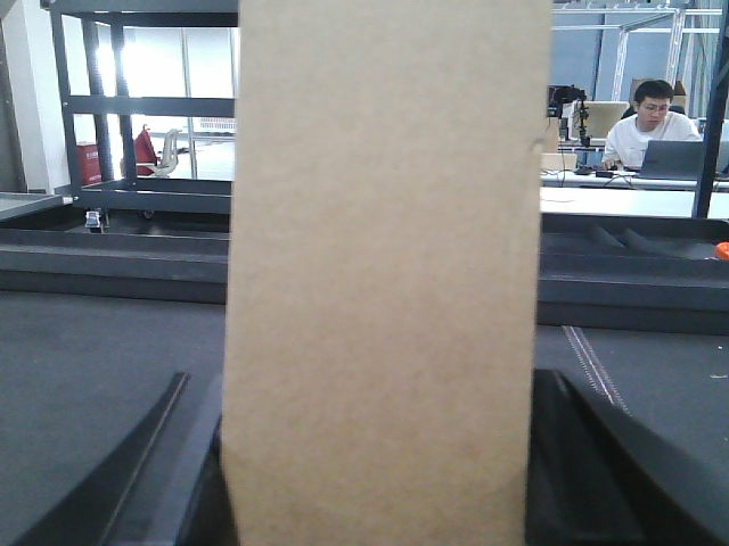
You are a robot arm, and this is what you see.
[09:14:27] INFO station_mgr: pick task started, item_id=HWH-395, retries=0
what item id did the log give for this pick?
HWH-395

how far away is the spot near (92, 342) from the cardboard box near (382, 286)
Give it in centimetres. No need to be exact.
87 cm

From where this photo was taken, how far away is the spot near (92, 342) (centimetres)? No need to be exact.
85 cm

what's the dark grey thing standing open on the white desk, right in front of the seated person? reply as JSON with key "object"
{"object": "laptop"}

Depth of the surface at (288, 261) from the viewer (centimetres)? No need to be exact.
9 cm

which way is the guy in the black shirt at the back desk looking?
The guy at the back desk is wearing a white shirt, not black, and he's looking down toward the desk.

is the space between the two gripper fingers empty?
No, something's between them.

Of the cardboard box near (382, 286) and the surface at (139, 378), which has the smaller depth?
the cardboard box near (382, 286)

